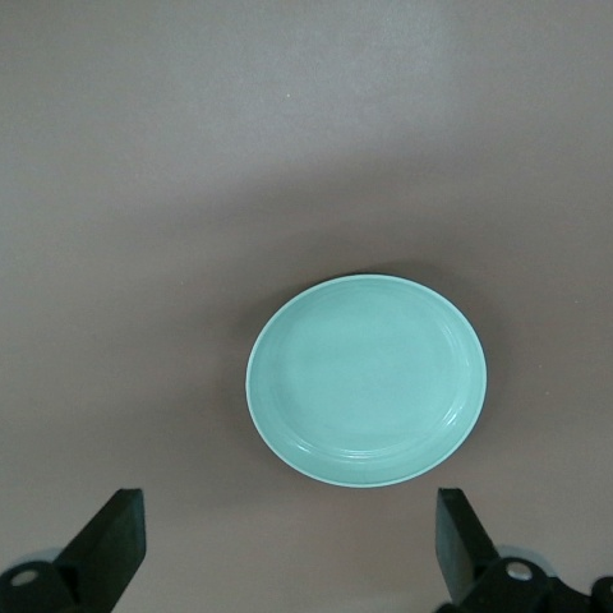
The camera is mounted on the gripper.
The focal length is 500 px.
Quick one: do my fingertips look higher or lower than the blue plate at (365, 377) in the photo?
Lower.

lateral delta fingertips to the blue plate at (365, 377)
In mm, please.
Right: 46 mm.

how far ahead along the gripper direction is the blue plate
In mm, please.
262 mm.

